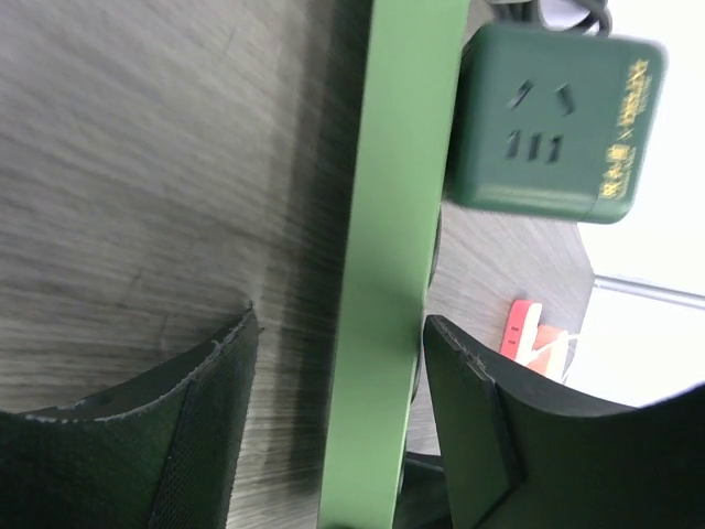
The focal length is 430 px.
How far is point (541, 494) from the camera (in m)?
0.066
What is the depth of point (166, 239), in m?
0.121
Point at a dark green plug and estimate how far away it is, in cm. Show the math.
Position in the image: (552, 123)
Opposite edges: (542, 215), (567, 32)
Size in pixels = √((567 - 542)² + (215 - 32)²) = 185 px
Actual size ≈ 5.2 cm
Depth = focal length × actual size / size in pixels = 430 × 5.2 / 185 = 12.1 cm
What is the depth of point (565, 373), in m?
0.762
